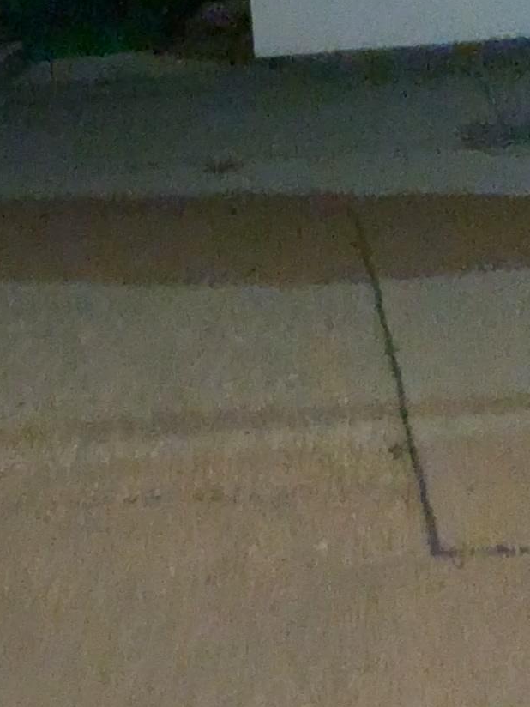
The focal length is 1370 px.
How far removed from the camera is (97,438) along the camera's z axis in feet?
13.1

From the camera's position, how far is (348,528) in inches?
128

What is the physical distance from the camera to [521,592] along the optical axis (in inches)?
113

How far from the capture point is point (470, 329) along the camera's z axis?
15.6 ft

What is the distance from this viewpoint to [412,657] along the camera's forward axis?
2666mm

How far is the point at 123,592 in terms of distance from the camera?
119 inches

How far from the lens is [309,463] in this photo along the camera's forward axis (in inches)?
144

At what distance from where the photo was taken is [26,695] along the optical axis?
265 centimetres
